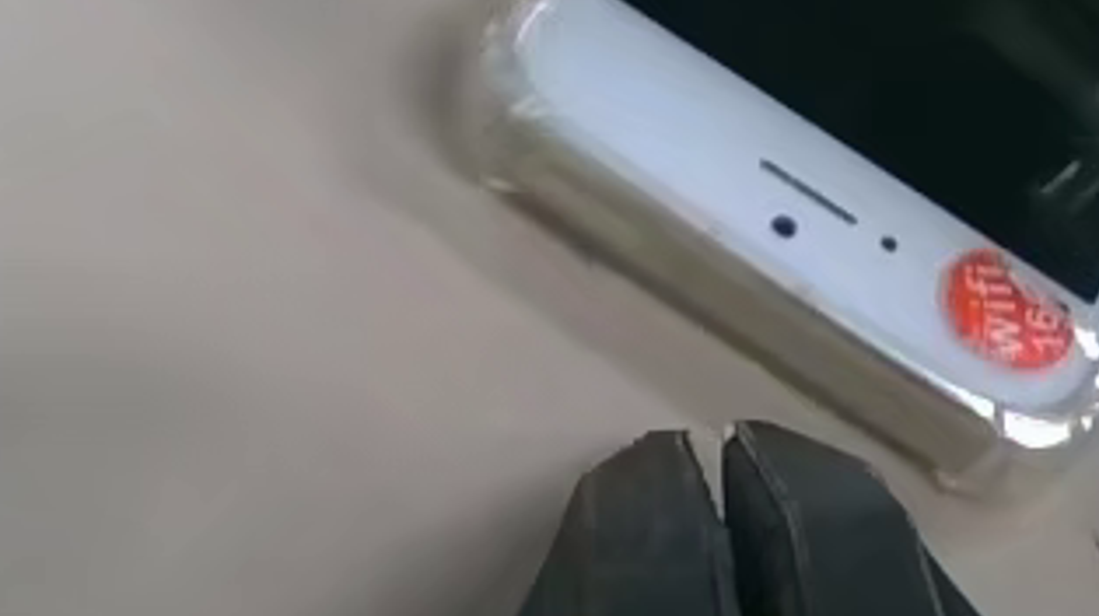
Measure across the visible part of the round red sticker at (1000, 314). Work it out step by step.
Physical span ≈ 1.2 cm
Edge pixels: (948, 269), (1053, 361)
Apparent span = √((1053 - 948)² + (361 - 269)²) = 140 px
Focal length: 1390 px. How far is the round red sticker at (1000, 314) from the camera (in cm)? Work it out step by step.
Depth = focal length · physical span / apparent span = 1390 · 1.2 / 140 = 11.9 cm
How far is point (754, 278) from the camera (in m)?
0.11
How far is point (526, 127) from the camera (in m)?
0.11
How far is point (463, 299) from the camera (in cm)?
11.1
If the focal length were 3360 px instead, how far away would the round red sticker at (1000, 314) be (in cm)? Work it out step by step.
Depth = focal length · physical span / apparent span = 3360 · 1.2 / 140 = 28.8 cm
